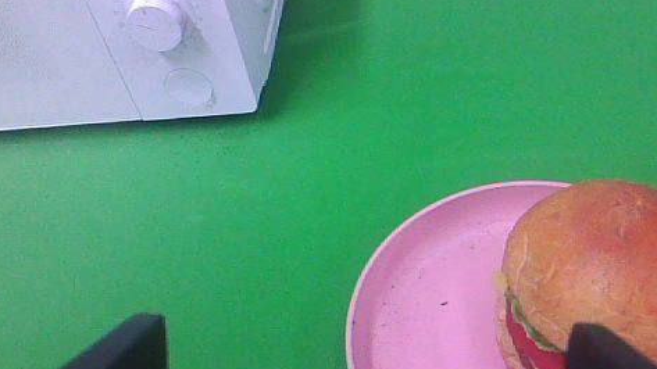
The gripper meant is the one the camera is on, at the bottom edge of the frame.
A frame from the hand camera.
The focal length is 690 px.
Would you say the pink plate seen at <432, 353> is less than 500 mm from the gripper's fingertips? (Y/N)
Y
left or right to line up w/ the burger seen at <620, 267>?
right
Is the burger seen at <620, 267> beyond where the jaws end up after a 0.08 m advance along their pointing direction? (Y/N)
Y
